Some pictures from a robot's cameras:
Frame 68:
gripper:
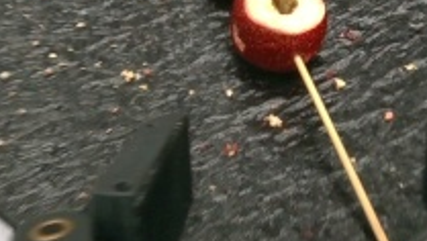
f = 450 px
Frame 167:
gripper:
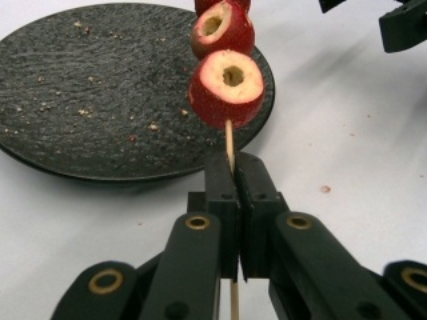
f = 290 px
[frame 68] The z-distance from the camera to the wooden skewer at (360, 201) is 12 cm.
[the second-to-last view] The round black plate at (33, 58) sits 15 cm from the camera.
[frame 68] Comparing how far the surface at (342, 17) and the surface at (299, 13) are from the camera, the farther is the surface at (342, 17).
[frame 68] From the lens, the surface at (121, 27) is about 16 cm away.
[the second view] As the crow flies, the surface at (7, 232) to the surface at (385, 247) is 21 cm.
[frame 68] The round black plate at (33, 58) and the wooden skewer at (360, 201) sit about 11 cm from each other.
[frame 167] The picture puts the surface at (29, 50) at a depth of 22 cm.
